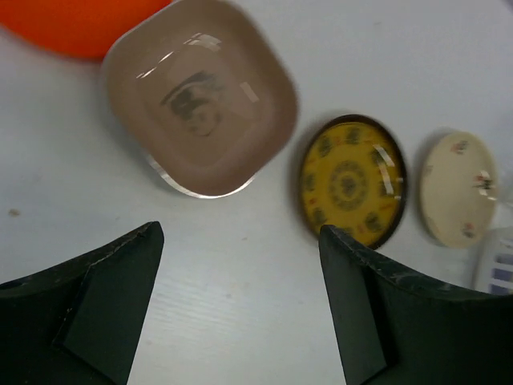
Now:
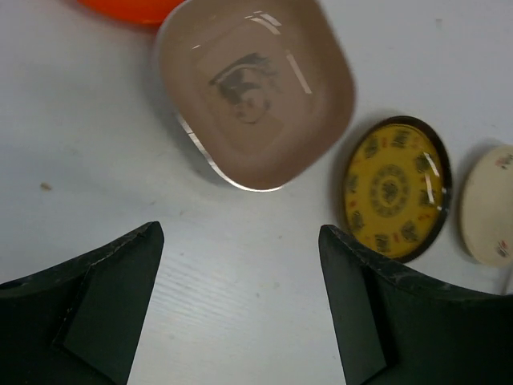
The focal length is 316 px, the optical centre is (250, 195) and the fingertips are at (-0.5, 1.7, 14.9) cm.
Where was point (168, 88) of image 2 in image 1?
[118, 112]
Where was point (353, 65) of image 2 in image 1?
[292, 73]
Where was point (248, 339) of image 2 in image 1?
[224, 339]
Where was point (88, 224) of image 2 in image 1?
[58, 244]
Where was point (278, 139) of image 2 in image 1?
[232, 147]
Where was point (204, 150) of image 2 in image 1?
[158, 165]
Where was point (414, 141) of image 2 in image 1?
[367, 137]
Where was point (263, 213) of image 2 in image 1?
[226, 218]
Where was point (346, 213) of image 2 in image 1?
[306, 211]
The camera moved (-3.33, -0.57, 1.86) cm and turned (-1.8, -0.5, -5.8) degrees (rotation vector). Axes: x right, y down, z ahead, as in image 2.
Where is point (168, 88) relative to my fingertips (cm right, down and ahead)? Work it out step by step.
Match in image 1: (118, 112)
Lens distortion: small
With the camera's turn undone = (118, 112) rotated by (1.8, 0.5, 5.8) degrees = (130, 89)
Parallax in x = 130 - 168 = -38 px
Pixels from centre = 130 - 250 = -120 px
Depth = (focal length · move right - pixels from centre · move ahead) / parallax = (316 · (-3.33) - (-120) · 1.86) / (-38) = (-1052.28 - (-223.2)) / (-38) = -829.08 / (-38) = 21.8 cm
Right of the camera = (x - centre x) · depth / focal length = (168 - 250) · 21.8 / 316 = -5.7 cm
Down from the camera = (y - centre y) · depth / focal length = (88 - 195) · 21.8 / 316 = -7.4 cm
From the fingertips = (right, down, depth) - fingertips = (-5.7, -7.4, 21.8) - (-0.5, 1.7, 14.9) = (-5.2, -9.1, 6.9) cm
Between the fingers? no
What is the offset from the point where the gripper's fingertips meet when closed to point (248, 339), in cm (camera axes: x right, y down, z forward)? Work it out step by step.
Match in image 1: (224, 339)
Lens distortion: small
With the camera's turn undone = (224, 339) rotated by (1.8, 0.5, 5.8) degrees = (213, 324)
Parallax in x = 213 - 248 = -35 px
Pixels from centre = 213 - 250 = -37 px
Depth = (focal length · move right - pixels from centre · move ahead) / parallax = (316 · (-3.33) - (-37) · 1.86) / (-35) = (-1052.28 - (-68.82)) / (-35) = -983.46 / (-35) = 28.1 cm
Right of the camera ≈ -0.1 cm
Down from the camera ≈ 12.9 cm
From the fingertips = (right, down, depth) - fingertips = (-0.1, 12.9, 28.1) - (-0.5, 1.7, 14.9) = (0.4, 11.2, 13.2) cm
Between the fingers? no
